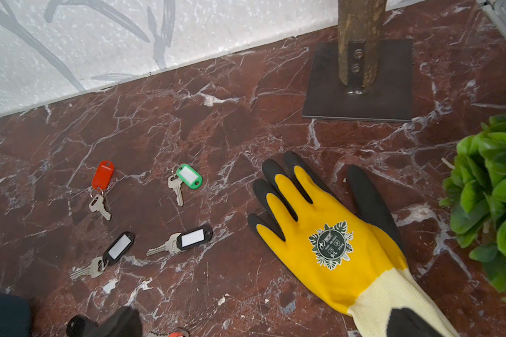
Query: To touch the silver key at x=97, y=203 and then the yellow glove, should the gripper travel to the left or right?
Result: right
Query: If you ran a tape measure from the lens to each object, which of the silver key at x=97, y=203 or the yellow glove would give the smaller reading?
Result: the yellow glove
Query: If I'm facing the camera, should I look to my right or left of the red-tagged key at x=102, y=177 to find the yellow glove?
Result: left
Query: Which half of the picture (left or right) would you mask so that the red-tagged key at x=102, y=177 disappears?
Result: left
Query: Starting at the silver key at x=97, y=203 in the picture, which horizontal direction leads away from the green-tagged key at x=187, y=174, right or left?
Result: left
